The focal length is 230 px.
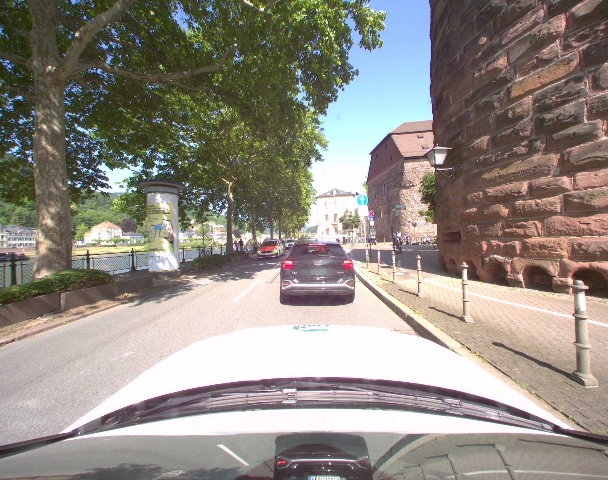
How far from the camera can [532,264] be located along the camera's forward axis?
4.93 metres

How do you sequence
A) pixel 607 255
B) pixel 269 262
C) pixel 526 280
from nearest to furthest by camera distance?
pixel 607 255, pixel 526 280, pixel 269 262

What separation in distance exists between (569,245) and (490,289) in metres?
1.55

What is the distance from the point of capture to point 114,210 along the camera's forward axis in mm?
18480

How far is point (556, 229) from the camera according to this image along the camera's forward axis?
4.52m

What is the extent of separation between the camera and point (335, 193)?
6882 cm

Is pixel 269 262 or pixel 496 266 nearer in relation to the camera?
pixel 496 266

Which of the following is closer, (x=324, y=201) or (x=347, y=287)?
(x=347, y=287)

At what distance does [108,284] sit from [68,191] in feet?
8.96

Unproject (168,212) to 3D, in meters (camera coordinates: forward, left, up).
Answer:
(10.05, 6.19, 1.13)

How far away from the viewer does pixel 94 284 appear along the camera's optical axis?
613cm

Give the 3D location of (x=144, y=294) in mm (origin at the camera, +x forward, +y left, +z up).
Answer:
(7288, 5258, -1765)

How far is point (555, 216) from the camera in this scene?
4.55 meters

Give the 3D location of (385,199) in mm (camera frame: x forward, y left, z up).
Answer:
(46046, -15585, 7915)

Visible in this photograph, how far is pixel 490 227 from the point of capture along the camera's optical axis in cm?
555

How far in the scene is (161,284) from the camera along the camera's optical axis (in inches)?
351

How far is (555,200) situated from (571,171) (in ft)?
1.84

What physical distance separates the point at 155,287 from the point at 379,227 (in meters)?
46.3

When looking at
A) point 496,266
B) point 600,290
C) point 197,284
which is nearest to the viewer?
point 600,290

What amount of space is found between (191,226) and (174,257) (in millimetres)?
12540

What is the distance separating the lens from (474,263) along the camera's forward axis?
607cm

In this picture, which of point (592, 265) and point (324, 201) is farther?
point (324, 201)

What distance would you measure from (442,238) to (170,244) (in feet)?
36.0
